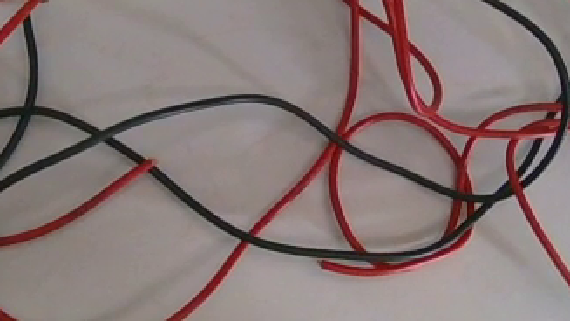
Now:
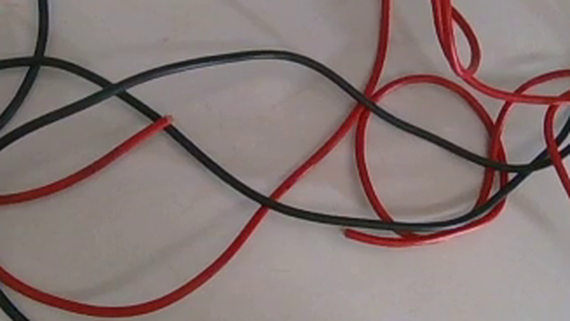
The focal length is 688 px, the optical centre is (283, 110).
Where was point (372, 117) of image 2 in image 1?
[344, 154]
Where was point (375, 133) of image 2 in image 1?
[348, 169]
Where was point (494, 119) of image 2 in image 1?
[460, 153]
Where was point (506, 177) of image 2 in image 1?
[472, 207]
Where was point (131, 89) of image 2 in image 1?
[118, 135]
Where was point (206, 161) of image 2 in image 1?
[188, 200]
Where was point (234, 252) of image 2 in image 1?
[216, 285]
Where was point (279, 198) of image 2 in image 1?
[258, 233]
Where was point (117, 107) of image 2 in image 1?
[105, 152]
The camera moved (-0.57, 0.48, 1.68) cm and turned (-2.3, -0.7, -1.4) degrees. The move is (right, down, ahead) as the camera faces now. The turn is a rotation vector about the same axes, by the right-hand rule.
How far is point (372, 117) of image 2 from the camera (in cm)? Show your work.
Same point in image 1: (344, 154)
Lens distortion: small
Corrected for the turn = (344, 154) rotated by (2.3, 0.7, 1.4) degrees = (352, 128)
Disparity in x = 352 − 372 = -20 px
Pixels from centre = 352 − 283 = 69 px
Depth = (focal length × move right − pixels from centre × move ahead) ÷ disparity = (688 × (-0.57) − 69 × 1.68) ÷ (-20) = (-392.16 − 115.92) ÷ (-20) = -508.08 ÷ (-20) = 25.4 cm
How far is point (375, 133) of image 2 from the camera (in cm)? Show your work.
Same point in image 1: (348, 169)
Lens distortion: small
Corrected for the turn = (348, 169) rotated by (2.3, 0.7, 1.4) degrees = (355, 143)
Disparity in x = 355 − 375 = -20 px
Pixels from centre = 355 − 283 = 72 px
Depth = (focal length × move right − pixels from centre × move ahead) ÷ disparity = (688 × (-0.57) − 72 × 1.68) ÷ (-20) = (-392.16 − 120.96) ÷ (-20) = -513.12 ÷ (-20) = 25.7 cm
